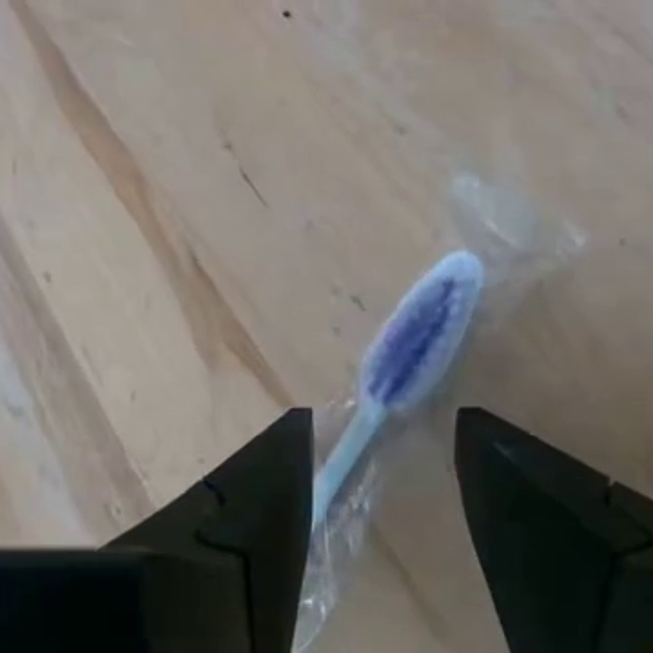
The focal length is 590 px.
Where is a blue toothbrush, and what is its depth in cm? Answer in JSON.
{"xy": [412, 350], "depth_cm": 11.0}
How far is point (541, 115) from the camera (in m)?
0.10
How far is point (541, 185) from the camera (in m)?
0.10
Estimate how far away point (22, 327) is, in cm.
16.8
